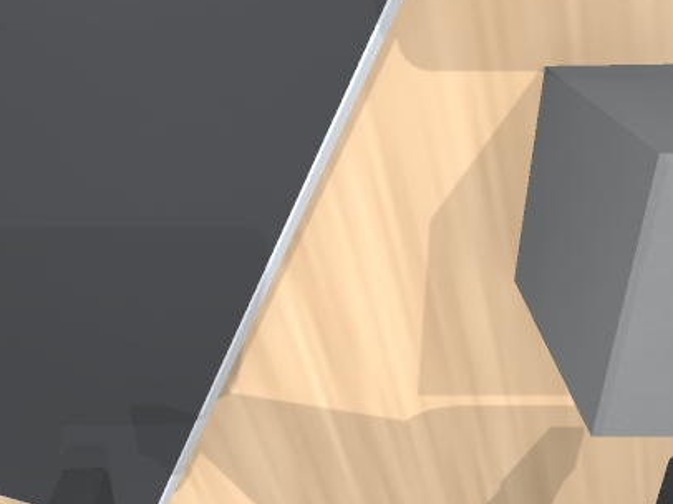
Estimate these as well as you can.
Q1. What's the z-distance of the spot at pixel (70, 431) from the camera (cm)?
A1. 11.4 centimeters

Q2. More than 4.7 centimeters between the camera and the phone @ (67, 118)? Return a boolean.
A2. true

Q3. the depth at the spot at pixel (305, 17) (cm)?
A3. 7.9 centimeters

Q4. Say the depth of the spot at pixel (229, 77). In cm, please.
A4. 8.3 centimeters

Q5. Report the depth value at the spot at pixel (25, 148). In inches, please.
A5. 3.4 inches

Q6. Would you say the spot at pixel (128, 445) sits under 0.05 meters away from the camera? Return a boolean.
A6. false

